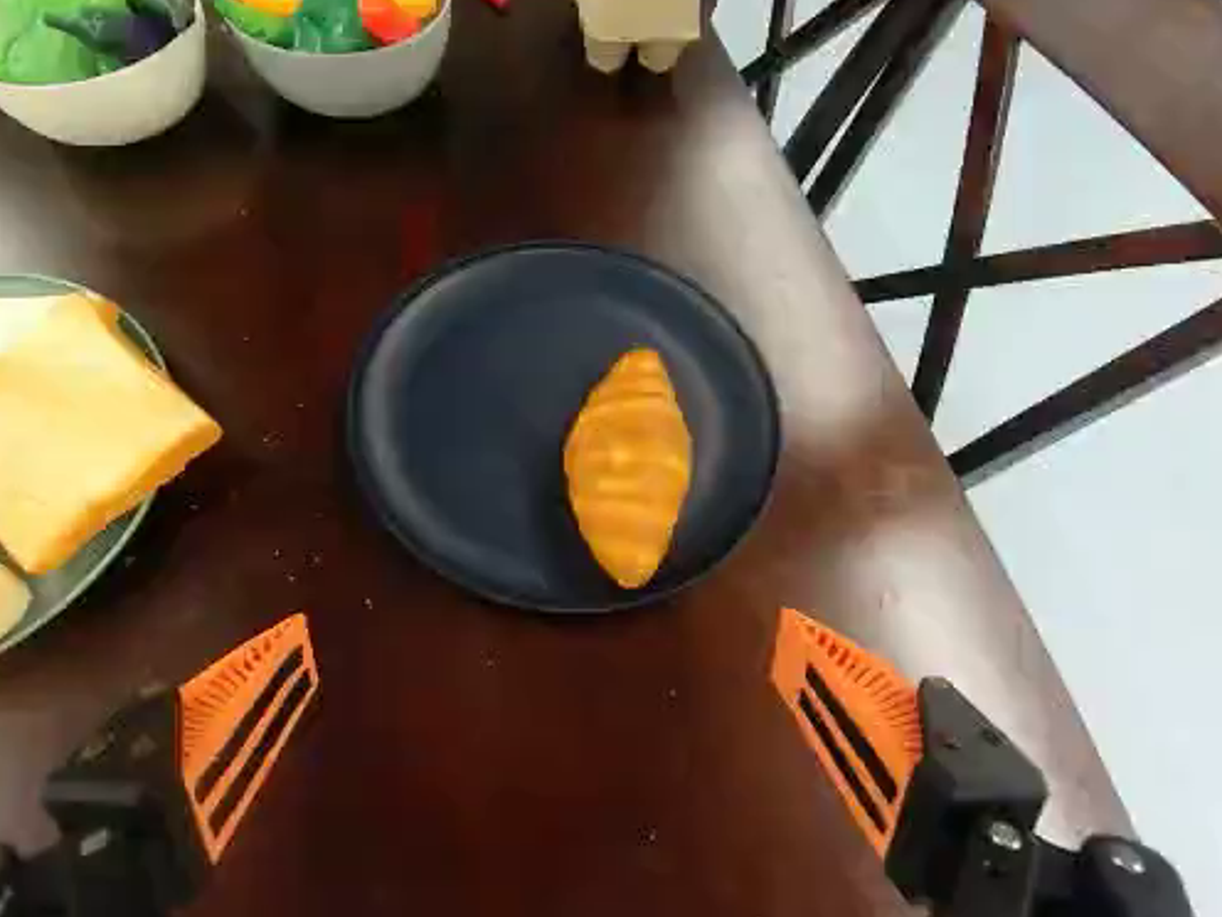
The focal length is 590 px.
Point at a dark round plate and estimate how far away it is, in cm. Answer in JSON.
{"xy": [444, 430], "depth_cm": 35.2}
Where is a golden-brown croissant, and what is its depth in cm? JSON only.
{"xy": [629, 464], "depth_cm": 30.4}
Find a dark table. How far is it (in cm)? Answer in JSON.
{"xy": [469, 886], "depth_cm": 26.5}
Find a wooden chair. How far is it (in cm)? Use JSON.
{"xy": [1137, 75], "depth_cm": 39.9}
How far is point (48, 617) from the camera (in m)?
0.279
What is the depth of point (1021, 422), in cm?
52.3
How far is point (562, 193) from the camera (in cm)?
44.5
